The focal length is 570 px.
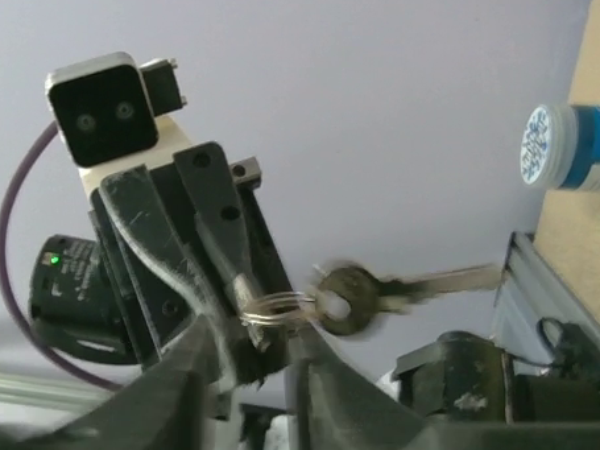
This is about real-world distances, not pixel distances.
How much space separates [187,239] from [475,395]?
251 mm

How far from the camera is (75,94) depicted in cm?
24.8

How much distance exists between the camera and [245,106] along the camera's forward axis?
65.0 cm

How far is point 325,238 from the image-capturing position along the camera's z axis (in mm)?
693

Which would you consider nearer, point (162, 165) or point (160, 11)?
point (162, 165)

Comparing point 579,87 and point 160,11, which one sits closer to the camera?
point 579,87

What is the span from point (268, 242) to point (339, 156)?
1.352 ft

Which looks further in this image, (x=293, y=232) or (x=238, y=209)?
(x=293, y=232)

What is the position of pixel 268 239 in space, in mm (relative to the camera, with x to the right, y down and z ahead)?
(-15, 7, 264)

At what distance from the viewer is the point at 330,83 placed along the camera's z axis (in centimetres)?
63.5

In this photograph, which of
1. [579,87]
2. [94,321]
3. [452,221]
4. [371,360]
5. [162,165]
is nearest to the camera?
[162,165]

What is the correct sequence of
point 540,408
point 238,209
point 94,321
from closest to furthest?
1. point 238,209
2. point 94,321
3. point 540,408

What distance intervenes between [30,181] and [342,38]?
16.01 inches

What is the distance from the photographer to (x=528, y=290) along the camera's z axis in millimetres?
621

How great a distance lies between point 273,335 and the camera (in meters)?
0.158

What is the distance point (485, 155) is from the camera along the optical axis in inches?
25.41

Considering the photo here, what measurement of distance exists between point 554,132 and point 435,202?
0.248 meters

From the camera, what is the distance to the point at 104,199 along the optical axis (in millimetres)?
233

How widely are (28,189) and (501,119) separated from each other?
1.830ft

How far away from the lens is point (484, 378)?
388mm

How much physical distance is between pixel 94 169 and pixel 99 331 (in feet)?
0.300

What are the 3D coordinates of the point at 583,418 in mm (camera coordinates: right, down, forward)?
(192, 132, 394)

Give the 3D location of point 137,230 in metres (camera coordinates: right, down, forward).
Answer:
(-0.064, 0.002, 0.222)
